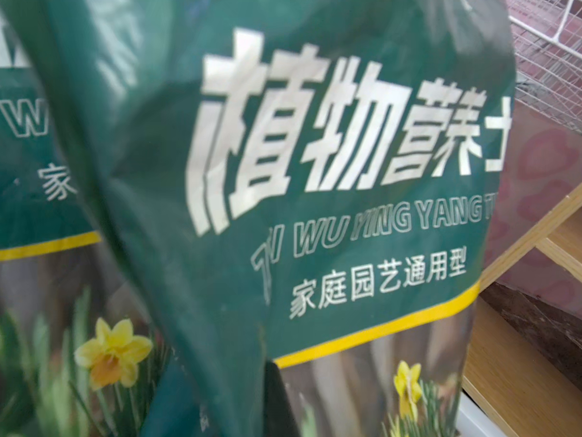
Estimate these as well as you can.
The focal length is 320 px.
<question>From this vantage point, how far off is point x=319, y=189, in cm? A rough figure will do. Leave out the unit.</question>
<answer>8</answer>
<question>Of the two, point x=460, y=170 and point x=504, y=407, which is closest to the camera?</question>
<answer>point x=460, y=170</answer>
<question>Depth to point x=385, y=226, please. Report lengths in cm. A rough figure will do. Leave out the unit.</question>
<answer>11</answer>
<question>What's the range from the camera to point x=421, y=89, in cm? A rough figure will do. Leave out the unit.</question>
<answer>9</answer>
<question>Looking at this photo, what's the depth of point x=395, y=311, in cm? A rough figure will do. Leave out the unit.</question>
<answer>11</answer>
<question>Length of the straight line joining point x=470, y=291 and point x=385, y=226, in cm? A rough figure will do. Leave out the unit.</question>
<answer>5</answer>
